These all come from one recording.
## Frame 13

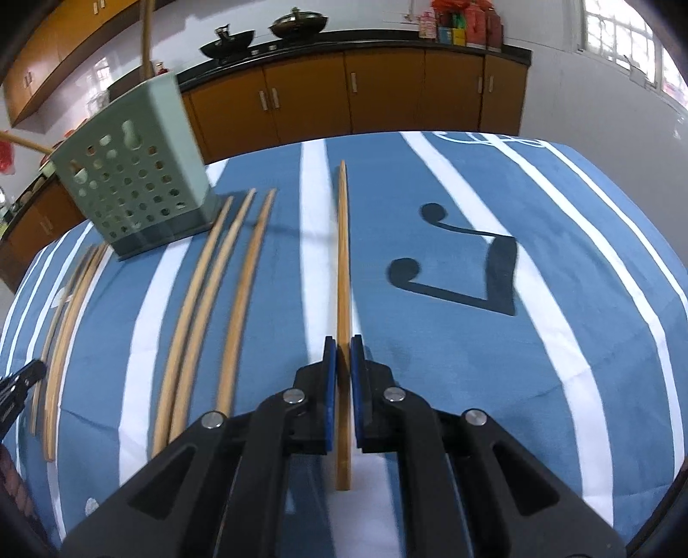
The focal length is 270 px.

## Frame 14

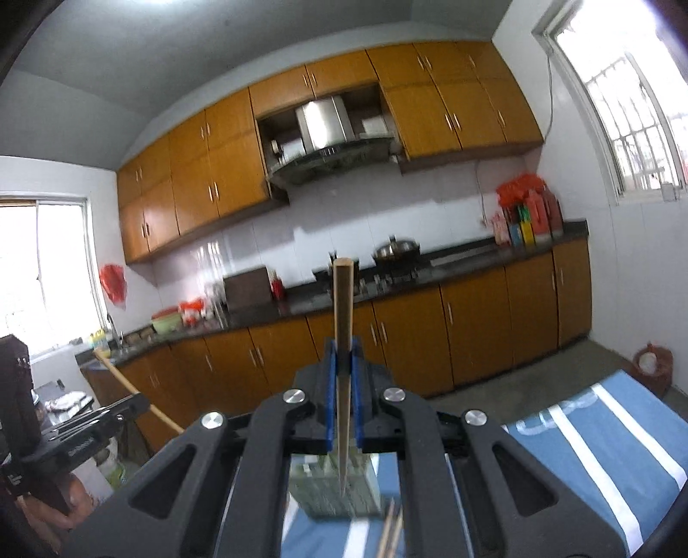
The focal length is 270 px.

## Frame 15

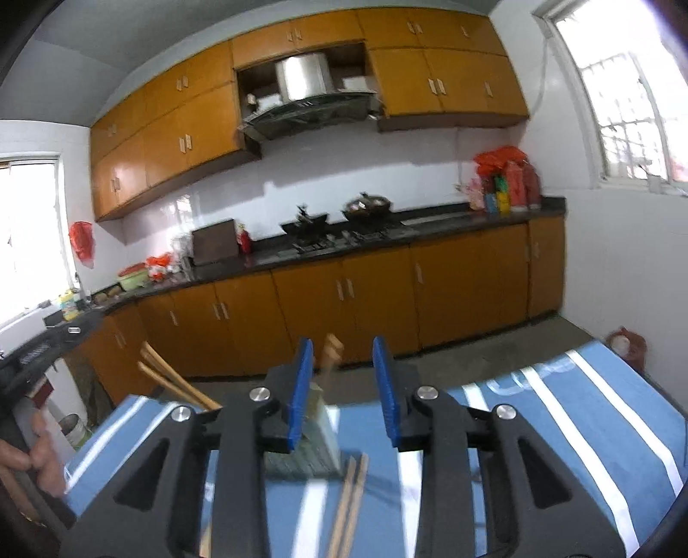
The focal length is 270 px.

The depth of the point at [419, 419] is 7.5 centimetres.
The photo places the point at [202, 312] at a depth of 149.2 centimetres.
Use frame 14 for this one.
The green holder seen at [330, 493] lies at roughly 28.2 centimetres from the camera.
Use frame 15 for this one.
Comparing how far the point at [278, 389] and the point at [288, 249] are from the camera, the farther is the point at [288, 249].
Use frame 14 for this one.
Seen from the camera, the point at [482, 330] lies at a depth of 136.9 centimetres.
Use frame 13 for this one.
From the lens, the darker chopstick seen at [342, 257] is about 16.7 centimetres away.
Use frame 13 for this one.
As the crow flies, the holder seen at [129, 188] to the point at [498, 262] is 29.4 centimetres.
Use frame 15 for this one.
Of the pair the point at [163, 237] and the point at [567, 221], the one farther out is the point at [163, 237].
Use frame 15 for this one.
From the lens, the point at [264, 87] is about 160.4 centimetres away.
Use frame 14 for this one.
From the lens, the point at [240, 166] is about 160.5 centimetres away.
